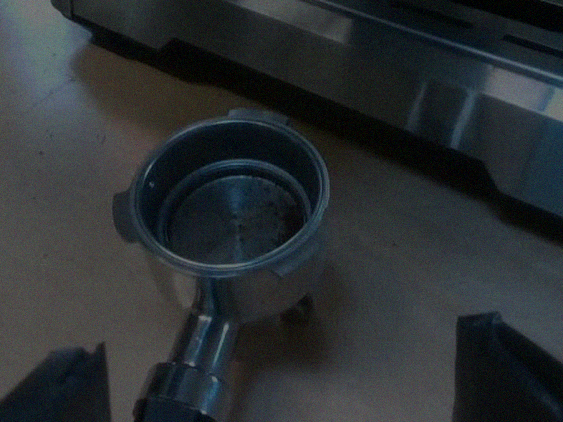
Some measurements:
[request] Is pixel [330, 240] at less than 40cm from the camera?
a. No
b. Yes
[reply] b. Yes
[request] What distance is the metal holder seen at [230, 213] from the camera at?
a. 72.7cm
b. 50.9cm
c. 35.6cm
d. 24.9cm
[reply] d. 24.9cm
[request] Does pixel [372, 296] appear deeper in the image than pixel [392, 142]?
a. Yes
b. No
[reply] b. No
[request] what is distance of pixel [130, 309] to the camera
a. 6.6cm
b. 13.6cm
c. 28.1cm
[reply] c. 28.1cm
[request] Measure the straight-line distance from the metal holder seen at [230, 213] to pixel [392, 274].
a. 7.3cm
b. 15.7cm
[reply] a. 7.3cm
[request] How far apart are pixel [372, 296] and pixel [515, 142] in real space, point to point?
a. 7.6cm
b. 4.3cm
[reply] a. 7.6cm
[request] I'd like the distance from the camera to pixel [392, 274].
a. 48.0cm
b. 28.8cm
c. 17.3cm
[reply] b. 28.8cm
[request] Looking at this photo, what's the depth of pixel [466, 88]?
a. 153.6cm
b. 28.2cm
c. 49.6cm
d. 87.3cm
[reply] b. 28.2cm
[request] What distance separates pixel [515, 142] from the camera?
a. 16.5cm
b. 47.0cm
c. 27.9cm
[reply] c. 27.9cm
